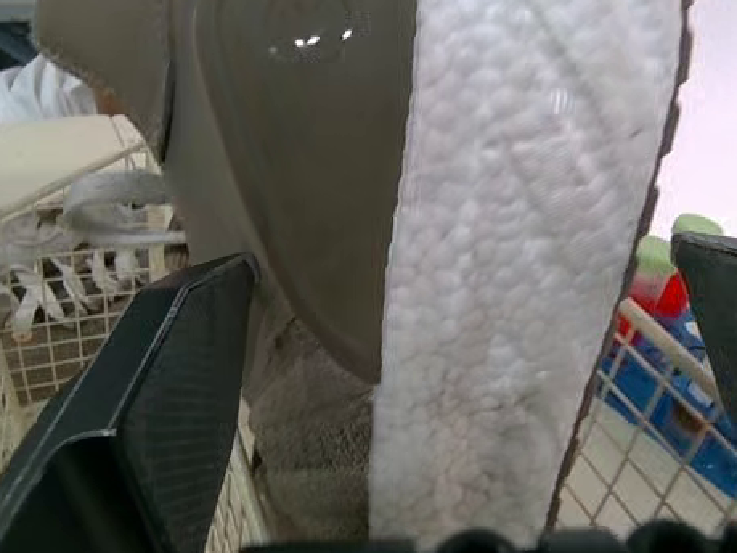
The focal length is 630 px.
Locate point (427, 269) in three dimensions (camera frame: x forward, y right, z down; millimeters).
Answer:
(75, 7, -1)

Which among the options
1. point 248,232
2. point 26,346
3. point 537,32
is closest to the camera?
point 537,32

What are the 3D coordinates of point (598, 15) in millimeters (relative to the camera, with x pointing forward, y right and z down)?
(69, 27, -31)

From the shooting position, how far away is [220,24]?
0.302ft

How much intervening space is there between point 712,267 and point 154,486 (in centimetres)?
7.5

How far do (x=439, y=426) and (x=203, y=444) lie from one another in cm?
2.9

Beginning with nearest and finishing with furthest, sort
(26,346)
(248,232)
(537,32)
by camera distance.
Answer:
1. (537,32)
2. (248,232)
3. (26,346)

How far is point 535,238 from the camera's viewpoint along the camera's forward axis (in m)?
0.072

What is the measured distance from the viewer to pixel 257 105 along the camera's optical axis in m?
0.092

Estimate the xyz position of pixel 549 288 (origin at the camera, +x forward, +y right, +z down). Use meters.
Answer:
(0.075, 0.022, 0.001)

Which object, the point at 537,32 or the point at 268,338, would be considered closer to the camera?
the point at 537,32

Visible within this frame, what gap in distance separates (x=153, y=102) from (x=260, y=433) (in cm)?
6.1

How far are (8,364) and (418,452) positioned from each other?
12.97 inches

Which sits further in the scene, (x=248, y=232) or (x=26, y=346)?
(x=26, y=346)

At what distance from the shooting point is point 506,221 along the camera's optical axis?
7.1cm

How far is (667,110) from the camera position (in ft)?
0.248

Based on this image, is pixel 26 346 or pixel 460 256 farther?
pixel 26 346

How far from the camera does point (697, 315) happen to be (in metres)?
0.086

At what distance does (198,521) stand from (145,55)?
80mm

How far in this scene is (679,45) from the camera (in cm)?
7.3

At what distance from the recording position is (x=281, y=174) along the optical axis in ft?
0.305

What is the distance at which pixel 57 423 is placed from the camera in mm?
64
